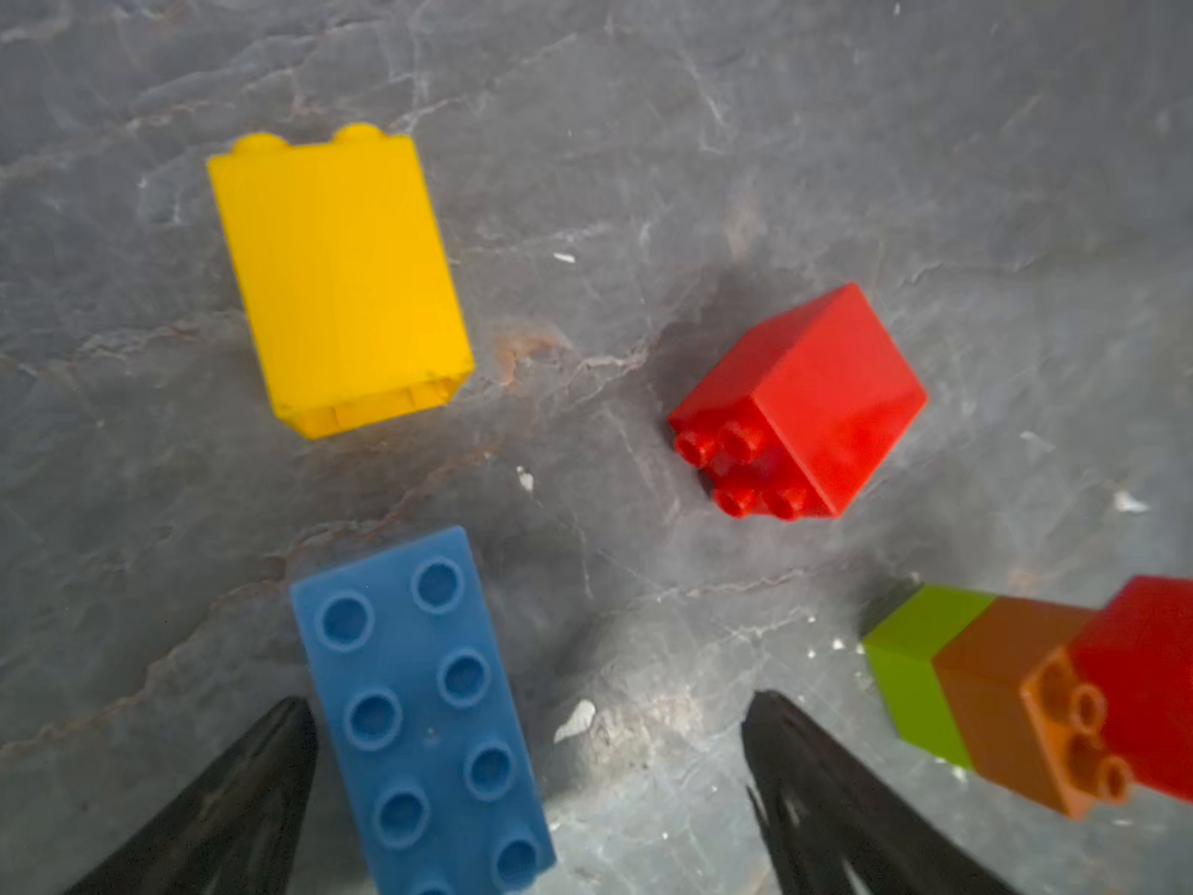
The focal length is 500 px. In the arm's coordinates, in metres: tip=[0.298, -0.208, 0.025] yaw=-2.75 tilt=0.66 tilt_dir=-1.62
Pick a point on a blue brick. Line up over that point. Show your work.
Blue brick: at (426, 712)
Where the gripper would land: (527, 734)
Offset right in the image ≈ -0.020 m
Offset up in the image ≈ 0.009 m
Image right, in the arm's axes = (cos(yaw), sin(yaw)) = (cos(-2.75), sin(-2.75)) = (-0.924, -0.382)
Image up, in the arm's axes = (-sin(yaw), cos(yaw)) = (0.382, -0.924)
Move = offset right × image right + offset up × image up = -0.020 × (-0.924, -0.382) + 0.009 × (0.382, -0.924) = (0.022, -0.001) m
Target = tip + move = (0.298, -0.208) + (0.022, -0.001) = (0.320, -0.209) m
Length of the move = √(0.022² + (-0.001)²) = 0.022 m
Already lined up (within 0.02 m)? 0.022 ≥ 0.02, so no
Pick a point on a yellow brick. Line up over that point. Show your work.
Yellow brick: at (342, 279)
Where the gripper would land: (527, 734)
Offset right in the image ≈ -0.035 m
Offset up in the image ≈ 0.074 m
Image right, in the arm's axes = (cos(yaw), sin(yaw)) = (cos(-2.75), sin(-2.75)) = (-0.924, -0.382)
Image up, in the arm's axes = (-sin(yaw), cos(yaw)) = (0.382, -0.924)
Move = offset right × image right + offset up × image up = -0.035 × (-0.924, -0.382) + 0.074 × (0.382, -0.924) = (0.061, -0.055) m
Target = tip + move = (0.298, -0.208) + (0.061, -0.055) = (0.359, -0.263) m
Length of the move = √(0.061² + (-0.055)²) = 0.082 m
Already lined up (within 0.02 m)? 0.082 ≥ 0.02, so no
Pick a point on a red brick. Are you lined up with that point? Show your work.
Red brick: at (806, 403)
Where the gripper would land: (527, 734)
Offset right in the image ≈ 0.056 m
Offset up in the image ≈ 0.060 m
Image right, in the arm's axes = (cos(yaw), sin(yaw)) = (cos(-2.75), sin(-2.75)) = (-0.924, -0.382)
Image up, in the arm's axes = (-sin(yaw), cos(yaw)) = (0.382, -0.924)
Move = offset right × image right + offset up × image up = 0.056 × (-0.924, -0.382) + 0.060 × (0.382, -0.924) = (-0.029, -0.077) m
Target = tip + move = (0.298, -0.208) + (-0.029, -0.077) = (0.269, -0.285) m
Length of the move = √((-0.029)² + (-0.077)²) = 0.082 m
Lined up (within 0.02 m)? 0.082 ≥ 0.02, so no
